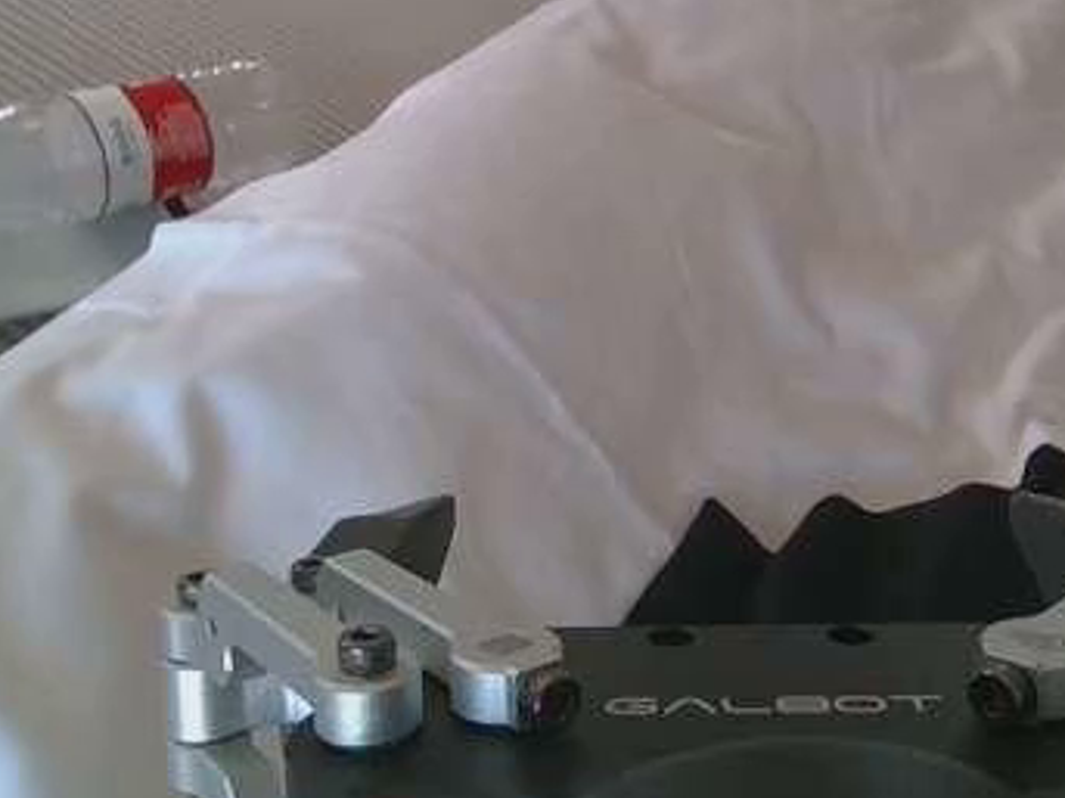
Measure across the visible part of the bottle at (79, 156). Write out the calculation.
Actual size ≈ 6.0 cm
Endpoints: (65, 96), (94, 220)
Apparent size = √((94 - 65)² + (220 - 96)²) = 127 px
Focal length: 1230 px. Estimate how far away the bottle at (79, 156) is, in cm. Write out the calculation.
Distance from the camera = focal length · actual size / apparent size = 1230 · 6.0 / 127 = 58.1 cm
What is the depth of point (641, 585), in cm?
36.1
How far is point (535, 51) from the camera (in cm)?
52.3
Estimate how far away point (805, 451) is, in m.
0.446
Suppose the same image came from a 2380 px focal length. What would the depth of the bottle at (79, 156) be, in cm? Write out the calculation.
Distance from the camera = focal length · actual size / apparent size = 2380 · 6.0 / 127 = 112.4 cm
